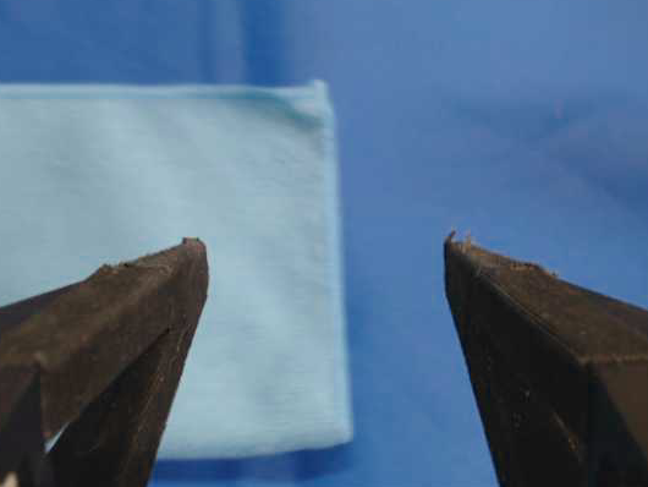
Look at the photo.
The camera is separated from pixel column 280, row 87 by 0.31 m.
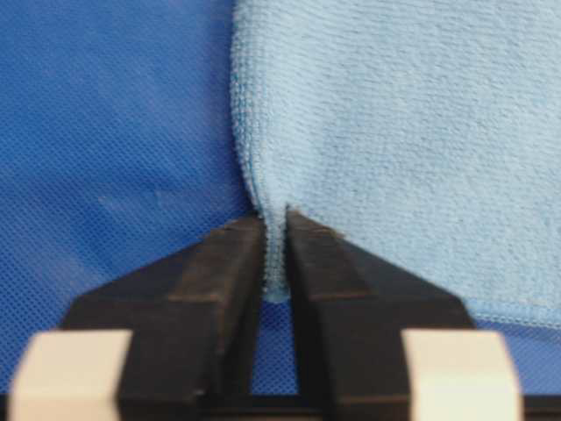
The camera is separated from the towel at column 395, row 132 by 0.15 m.
